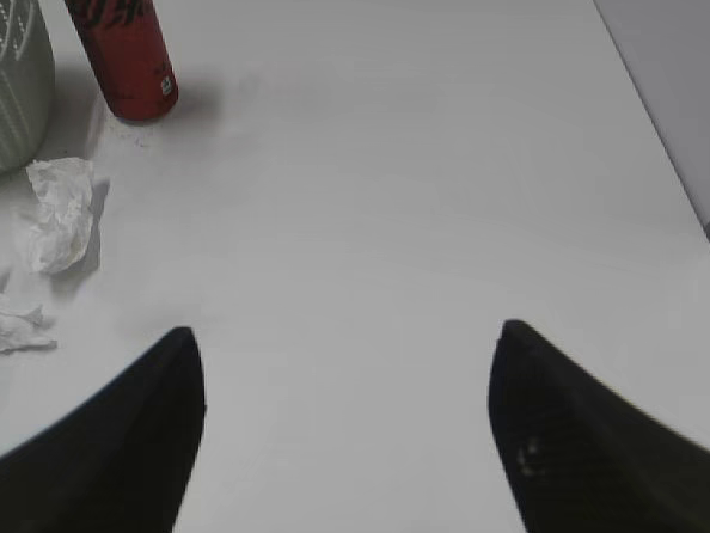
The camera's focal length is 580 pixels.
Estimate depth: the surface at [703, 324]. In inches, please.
15.2 in.
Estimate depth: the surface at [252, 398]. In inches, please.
13.8 in.
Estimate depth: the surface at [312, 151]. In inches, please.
18.0 in.
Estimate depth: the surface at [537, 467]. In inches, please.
3.9 in.
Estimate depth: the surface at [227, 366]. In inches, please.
14.2 in.
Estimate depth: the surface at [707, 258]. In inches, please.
16.3 in.
